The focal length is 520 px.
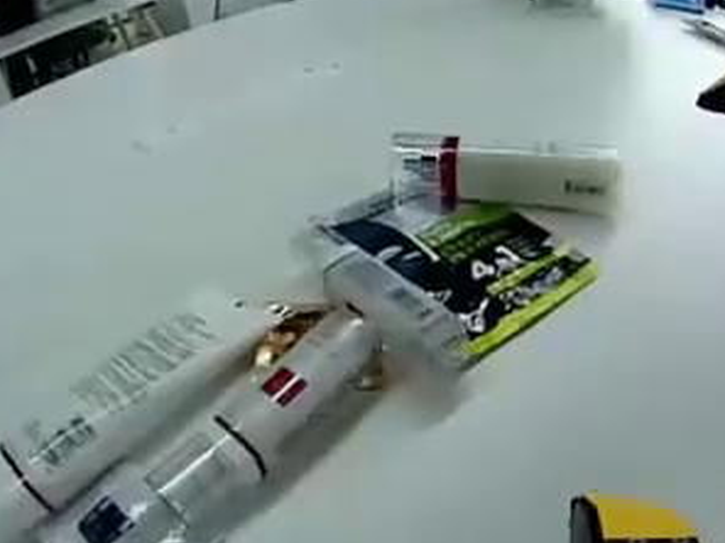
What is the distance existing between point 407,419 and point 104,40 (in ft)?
11.09

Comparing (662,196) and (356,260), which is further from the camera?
(662,196)

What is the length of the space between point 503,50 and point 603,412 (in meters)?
0.56

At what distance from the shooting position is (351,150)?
1.435 feet

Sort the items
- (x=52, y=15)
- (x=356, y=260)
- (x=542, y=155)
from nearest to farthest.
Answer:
1. (x=356, y=260)
2. (x=542, y=155)
3. (x=52, y=15)

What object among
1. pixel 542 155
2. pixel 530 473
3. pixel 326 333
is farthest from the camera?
pixel 542 155

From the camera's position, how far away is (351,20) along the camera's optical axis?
2.792 ft

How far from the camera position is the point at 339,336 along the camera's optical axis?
23.3cm

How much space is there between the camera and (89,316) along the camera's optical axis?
297 mm

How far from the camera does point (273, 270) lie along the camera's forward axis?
1.048 ft

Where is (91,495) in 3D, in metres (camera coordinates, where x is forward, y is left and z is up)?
(0.194, 0.117, -0.103)

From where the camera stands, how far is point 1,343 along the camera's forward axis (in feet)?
0.92

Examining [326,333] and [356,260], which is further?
[356,260]

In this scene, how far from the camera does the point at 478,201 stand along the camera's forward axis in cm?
35.2

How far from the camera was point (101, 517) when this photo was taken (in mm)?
186

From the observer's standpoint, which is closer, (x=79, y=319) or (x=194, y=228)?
(x=79, y=319)

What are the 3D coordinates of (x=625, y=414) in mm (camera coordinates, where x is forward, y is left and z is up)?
(217, -128, -65)

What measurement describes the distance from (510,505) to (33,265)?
370 mm

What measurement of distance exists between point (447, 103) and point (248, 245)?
0.27 m

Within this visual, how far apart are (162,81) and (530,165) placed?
23.05 inches

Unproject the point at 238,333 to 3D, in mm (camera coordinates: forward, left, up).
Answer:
(260, 63, -32)

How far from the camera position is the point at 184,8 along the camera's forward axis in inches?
96.96

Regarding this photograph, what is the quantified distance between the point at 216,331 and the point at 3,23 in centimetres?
390.2
